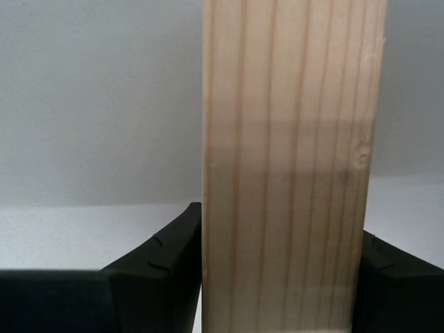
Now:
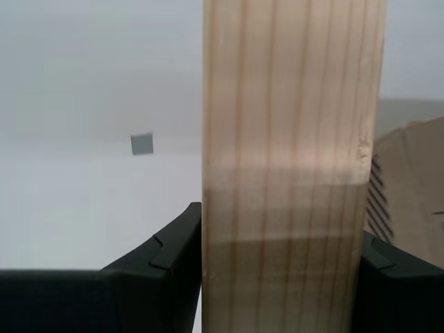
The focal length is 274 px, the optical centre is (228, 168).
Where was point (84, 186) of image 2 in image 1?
out of view
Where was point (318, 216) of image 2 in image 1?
moved
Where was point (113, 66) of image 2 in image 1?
out of view
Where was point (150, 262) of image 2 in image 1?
on the gripper
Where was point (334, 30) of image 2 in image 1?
moved
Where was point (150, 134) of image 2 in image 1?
out of view
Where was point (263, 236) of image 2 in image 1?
moved
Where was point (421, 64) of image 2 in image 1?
out of view
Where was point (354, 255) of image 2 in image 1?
on the gripper
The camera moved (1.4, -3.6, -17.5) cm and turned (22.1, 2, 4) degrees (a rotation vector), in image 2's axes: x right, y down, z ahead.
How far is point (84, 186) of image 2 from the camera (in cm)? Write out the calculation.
Match in image 1: out of view, so can't triangulate
Estimated depth ≈ 29.2 cm
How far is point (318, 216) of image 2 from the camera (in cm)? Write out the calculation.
Match in image 1: it moved, so can't triangulate
Estimated depth ≈ 6.8 cm
